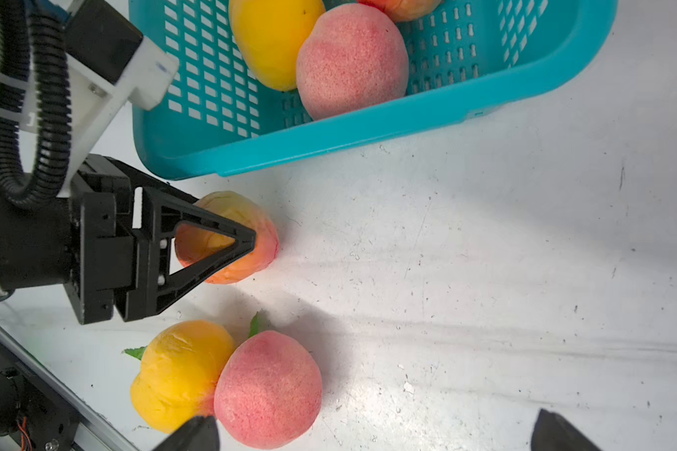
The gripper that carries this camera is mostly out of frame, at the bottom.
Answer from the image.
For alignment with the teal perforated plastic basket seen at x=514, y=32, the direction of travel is right.
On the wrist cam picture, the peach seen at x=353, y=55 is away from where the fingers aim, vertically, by 9 cm up.
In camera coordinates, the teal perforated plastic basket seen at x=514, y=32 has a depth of 21 cm.
